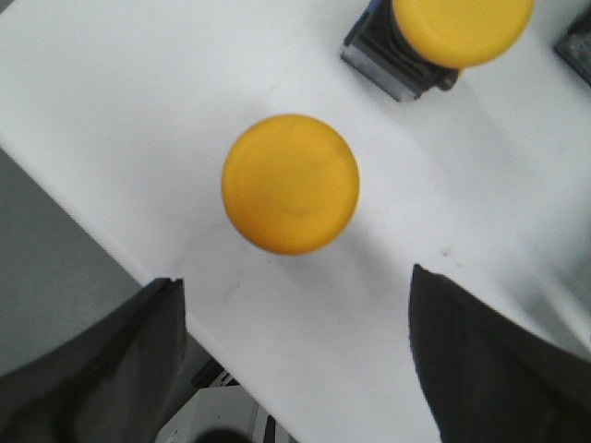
far object the point at (465, 414) vs the point at (108, 60) ... point at (108, 60)
depth of the point at (11, 101) (inches) ... 7.3
distance camera to the point at (498, 173) (inches) ... 8.0
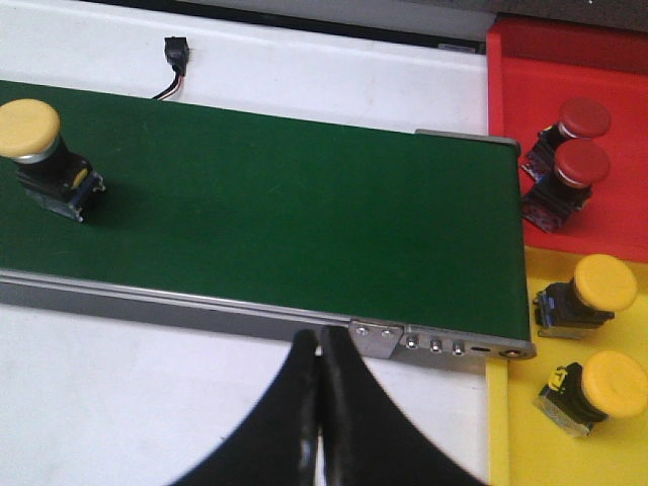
far object the point at (619, 129) vs the point at (90, 184) ... point at (619, 129)
depth of the point at (506, 348) (inches) ... 12.0
distance camera to the point at (64, 227) (inches) ... 13.0
